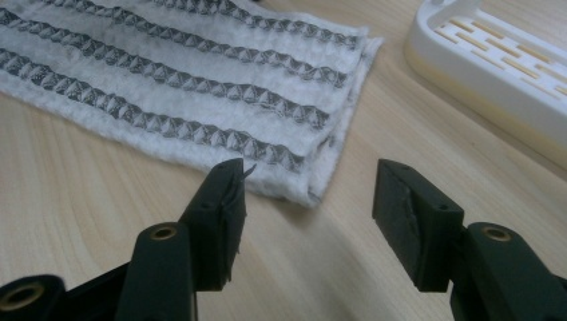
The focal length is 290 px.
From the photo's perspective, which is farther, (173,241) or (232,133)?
(232,133)

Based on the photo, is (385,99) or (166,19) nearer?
(385,99)

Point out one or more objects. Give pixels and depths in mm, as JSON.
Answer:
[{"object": "rack", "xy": [494, 74], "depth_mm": 151}]

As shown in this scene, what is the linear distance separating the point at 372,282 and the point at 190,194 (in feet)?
0.307

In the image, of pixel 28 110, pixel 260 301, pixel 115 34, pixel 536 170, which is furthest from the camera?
pixel 115 34

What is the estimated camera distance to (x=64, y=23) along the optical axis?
8.40 inches

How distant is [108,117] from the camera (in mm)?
168

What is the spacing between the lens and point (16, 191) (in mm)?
146

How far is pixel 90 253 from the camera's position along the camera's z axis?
13.1cm

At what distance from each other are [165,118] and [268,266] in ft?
0.334

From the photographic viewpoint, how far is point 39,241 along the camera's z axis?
0.134 meters

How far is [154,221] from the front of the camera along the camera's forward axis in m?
0.138

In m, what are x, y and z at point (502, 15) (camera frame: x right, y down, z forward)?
(0.162, -0.107, 0.213)

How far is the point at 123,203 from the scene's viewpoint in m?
0.143

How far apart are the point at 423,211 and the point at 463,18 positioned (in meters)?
0.184

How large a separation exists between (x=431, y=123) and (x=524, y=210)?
6.1 centimetres

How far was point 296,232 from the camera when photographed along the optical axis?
0.134 m

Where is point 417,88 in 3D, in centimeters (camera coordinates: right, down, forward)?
(8.3, -4.4, 17.8)
